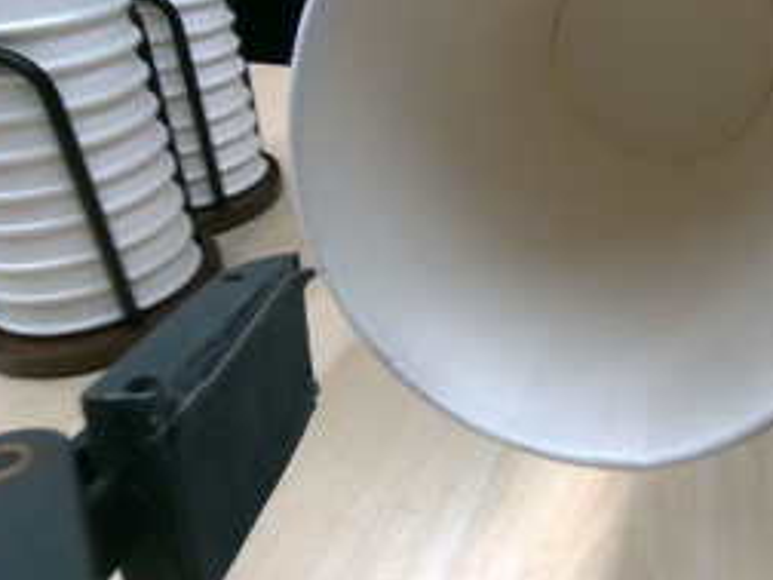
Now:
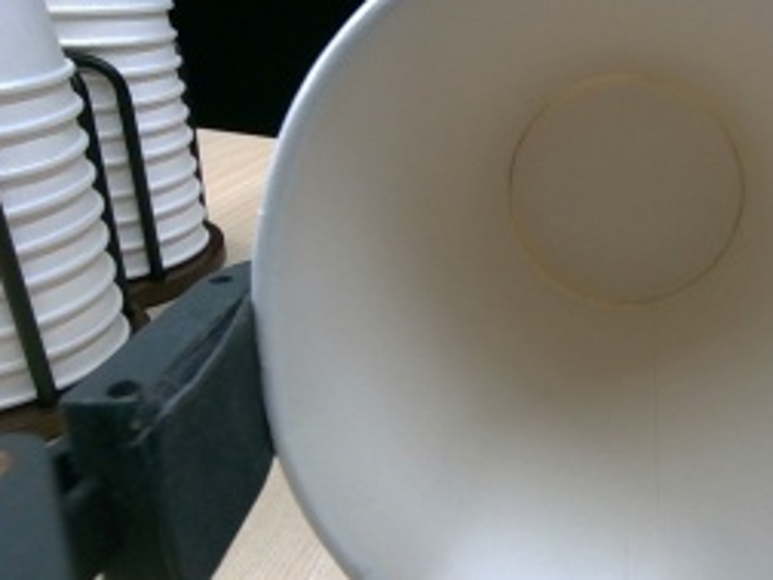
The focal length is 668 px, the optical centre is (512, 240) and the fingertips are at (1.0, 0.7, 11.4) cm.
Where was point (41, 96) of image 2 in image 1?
[101, 27]
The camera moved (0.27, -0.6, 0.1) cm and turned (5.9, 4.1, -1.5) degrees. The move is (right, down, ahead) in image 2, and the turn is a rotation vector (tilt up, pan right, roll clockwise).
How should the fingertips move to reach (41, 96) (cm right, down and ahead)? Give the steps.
In image 1: (101, 27)
Lens distortion: small, but the shift is too small to rely on once the turn is undone
Depth by eye ≈ 23.5 cm
Right of the camera ≈ -16.8 cm
Down from the camera ≈ -5.1 cm
Offset = (right, down, depth) − fingertips = (-16.8, -5.1, 23.5) − (1.0, 0.7, 11.4) = (-17.8, -5.8, 12.1) cm
Would closing now pinch that exact spot? no
